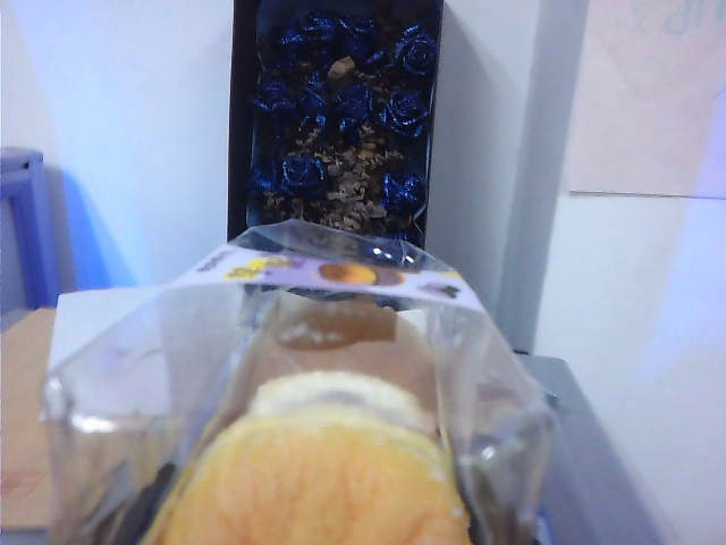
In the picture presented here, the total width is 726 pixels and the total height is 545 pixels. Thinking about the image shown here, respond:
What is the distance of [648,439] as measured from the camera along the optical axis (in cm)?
52.7

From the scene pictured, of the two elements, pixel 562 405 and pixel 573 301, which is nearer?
pixel 562 405

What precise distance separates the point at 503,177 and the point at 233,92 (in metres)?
0.34

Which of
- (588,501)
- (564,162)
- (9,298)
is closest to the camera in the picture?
(588,501)

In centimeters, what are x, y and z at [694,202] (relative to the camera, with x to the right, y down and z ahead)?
(28.5, -6.0, 45.4)

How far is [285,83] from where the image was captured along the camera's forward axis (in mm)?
562

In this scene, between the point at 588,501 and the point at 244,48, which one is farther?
the point at 244,48

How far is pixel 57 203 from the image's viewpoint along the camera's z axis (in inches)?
27.90

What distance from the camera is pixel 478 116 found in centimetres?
62.8

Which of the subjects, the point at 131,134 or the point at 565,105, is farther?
the point at 131,134

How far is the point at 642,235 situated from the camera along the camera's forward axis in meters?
0.47

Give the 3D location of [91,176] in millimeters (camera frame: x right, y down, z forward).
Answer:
(-372, -126, 694)

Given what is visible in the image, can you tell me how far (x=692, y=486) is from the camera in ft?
1.76

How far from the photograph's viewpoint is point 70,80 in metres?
0.66

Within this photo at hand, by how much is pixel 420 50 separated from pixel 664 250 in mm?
306

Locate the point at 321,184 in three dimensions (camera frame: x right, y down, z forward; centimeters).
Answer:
(-5.3, -9.5, 56.6)

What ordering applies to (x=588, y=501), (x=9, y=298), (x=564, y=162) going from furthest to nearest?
(x=9, y=298) → (x=564, y=162) → (x=588, y=501)

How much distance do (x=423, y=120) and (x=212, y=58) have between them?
28.8 centimetres

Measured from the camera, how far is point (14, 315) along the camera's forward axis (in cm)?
40.8

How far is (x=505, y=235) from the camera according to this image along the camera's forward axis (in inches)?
26.29

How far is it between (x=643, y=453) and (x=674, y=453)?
30 millimetres

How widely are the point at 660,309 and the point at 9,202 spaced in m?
0.72
